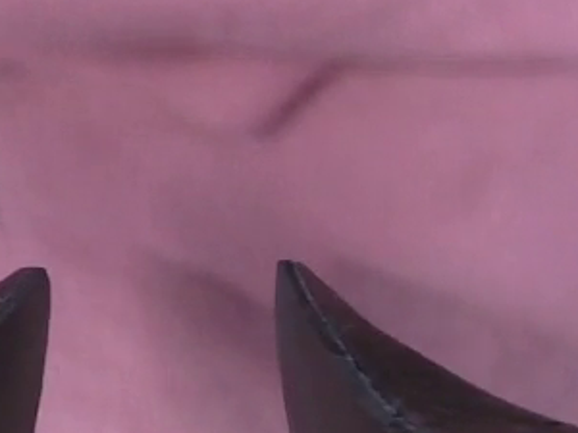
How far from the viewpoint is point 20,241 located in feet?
0.650

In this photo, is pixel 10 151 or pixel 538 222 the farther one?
pixel 10 151

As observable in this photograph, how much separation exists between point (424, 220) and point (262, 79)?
0.046m

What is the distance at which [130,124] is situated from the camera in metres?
0.181

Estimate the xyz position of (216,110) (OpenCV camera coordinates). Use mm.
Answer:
(-17, -24, 174)

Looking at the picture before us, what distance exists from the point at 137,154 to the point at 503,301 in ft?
0.291

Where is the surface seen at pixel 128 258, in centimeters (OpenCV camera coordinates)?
(-4.1, 1.1, 19.0)

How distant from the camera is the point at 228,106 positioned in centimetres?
17.3

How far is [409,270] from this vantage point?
0.171 m

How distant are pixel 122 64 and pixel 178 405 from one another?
8.8 centimetres

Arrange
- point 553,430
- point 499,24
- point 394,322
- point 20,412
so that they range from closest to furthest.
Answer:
point 553,430 → point 20,412 → point 499,24 → point 394,322

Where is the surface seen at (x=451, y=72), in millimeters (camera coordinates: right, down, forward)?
(32, -29, 158)

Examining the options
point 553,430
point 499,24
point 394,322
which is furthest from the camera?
point 394,322

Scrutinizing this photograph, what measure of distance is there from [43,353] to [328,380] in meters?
0.064

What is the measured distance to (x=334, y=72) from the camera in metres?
0.164

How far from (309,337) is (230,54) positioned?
83 millimetres

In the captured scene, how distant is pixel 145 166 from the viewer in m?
0.183

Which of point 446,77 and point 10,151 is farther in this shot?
point 10,151

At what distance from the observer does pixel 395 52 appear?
16.0 centimetres

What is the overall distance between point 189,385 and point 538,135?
0.102m

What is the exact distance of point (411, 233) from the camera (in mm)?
169

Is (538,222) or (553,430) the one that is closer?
(553,430)

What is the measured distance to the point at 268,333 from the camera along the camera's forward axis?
18.4cm
